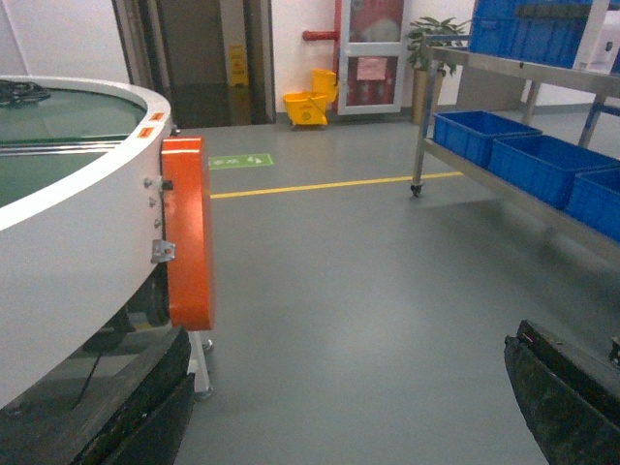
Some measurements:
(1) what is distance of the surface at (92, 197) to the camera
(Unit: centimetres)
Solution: 62.7 cm.
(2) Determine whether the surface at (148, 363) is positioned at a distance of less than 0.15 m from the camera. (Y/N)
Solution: Y.
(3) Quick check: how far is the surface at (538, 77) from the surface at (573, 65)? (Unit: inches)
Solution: 4.7 in.
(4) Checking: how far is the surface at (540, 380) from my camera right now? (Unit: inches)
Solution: 3.5 in.
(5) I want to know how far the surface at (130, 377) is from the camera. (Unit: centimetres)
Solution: 7.6 cm.
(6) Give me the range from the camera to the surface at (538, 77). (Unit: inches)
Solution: 60.7 in.
